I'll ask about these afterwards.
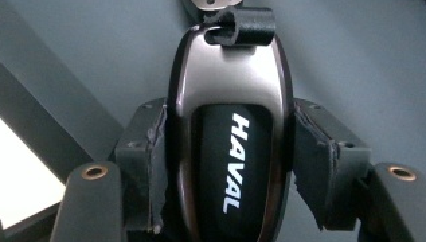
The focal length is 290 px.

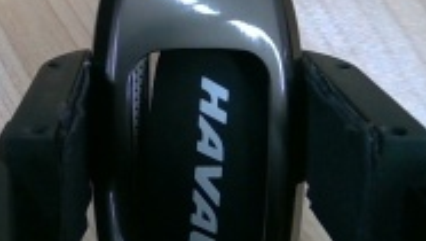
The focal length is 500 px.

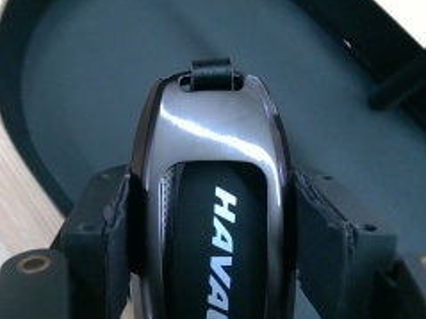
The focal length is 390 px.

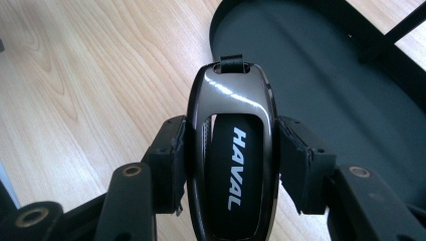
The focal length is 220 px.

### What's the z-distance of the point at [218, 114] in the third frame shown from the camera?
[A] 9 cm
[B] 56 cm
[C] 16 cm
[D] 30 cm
[A] 9 cm

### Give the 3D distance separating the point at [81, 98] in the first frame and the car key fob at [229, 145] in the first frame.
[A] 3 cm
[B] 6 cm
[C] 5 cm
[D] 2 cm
[B] 6 cm

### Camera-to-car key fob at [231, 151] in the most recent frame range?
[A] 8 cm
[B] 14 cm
[A] 8 cm

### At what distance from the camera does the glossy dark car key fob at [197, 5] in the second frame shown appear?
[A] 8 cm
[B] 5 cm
[A] 8 cm

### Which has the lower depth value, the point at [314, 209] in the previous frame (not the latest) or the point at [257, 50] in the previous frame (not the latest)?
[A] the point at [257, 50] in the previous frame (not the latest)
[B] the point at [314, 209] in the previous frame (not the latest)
[B] the point at [314, 209] in the previous frame (not the latest)

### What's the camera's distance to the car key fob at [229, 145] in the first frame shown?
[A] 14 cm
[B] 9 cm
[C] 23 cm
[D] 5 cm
[B] 9 cm

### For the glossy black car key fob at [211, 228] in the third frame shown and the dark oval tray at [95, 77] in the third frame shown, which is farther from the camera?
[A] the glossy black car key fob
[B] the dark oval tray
[B] the dark oval tray

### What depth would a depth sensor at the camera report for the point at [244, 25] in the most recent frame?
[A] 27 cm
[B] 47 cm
[A] 27 cm

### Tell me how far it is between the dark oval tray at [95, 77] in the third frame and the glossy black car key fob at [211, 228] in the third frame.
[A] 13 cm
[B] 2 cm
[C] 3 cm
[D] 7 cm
[A] 13 cm

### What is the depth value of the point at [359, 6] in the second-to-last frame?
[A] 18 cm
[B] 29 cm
[A] 18 cm

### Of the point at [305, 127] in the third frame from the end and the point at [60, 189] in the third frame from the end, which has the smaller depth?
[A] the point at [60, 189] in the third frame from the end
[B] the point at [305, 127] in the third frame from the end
[A] the point at [60, 189] in the third frame from the end

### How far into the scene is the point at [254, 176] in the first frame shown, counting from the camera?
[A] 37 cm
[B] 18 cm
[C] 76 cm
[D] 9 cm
[D] 9 cm

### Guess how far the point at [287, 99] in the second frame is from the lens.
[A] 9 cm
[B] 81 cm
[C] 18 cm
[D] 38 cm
[A] 9 cm

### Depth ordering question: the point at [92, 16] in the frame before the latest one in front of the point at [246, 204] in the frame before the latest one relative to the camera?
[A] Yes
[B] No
[B] No

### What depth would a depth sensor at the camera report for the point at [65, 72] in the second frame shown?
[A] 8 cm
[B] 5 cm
[A] 8 cm

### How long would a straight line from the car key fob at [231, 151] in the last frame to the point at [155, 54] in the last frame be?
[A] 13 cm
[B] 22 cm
[B] 22 cm

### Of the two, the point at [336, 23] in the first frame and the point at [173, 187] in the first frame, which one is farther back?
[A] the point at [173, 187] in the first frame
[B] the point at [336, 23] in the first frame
[B] the point at [336, 23] in the first frame

